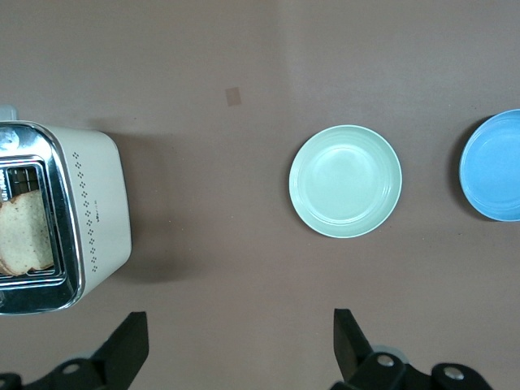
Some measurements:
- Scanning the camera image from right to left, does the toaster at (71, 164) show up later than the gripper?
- Yes
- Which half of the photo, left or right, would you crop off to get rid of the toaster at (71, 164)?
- Left
